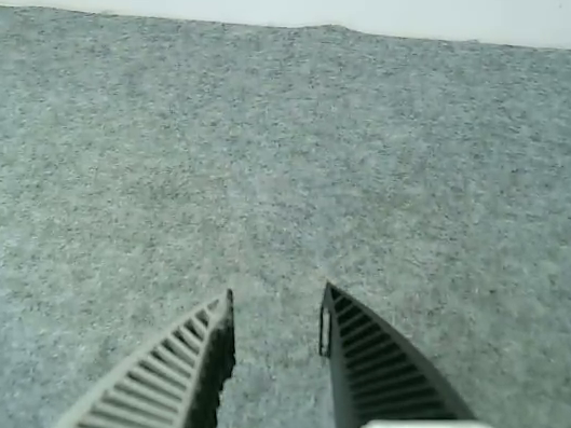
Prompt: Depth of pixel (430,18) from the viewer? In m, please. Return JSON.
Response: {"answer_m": 0.364}

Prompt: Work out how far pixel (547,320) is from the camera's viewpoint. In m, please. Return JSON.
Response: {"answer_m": 0.223}

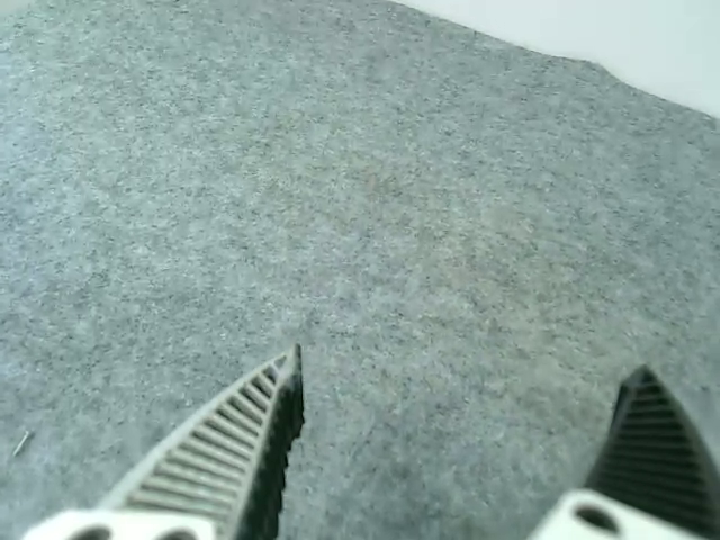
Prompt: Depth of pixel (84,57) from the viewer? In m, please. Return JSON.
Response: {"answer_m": 0.335}

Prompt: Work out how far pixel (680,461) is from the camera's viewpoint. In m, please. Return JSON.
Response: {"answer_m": 0.082}

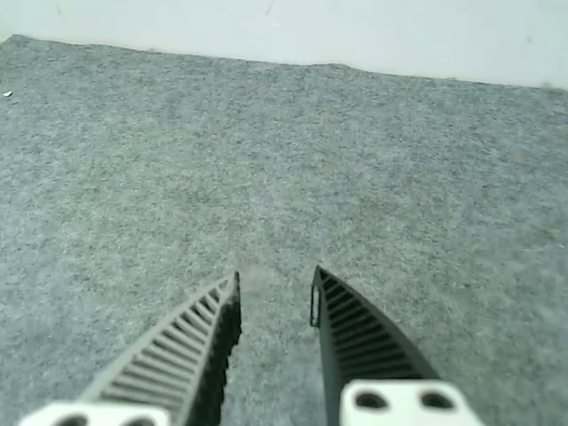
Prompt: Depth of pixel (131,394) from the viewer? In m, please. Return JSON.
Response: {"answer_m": 0.080}

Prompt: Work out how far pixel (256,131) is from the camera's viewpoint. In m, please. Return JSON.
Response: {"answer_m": 0.327}

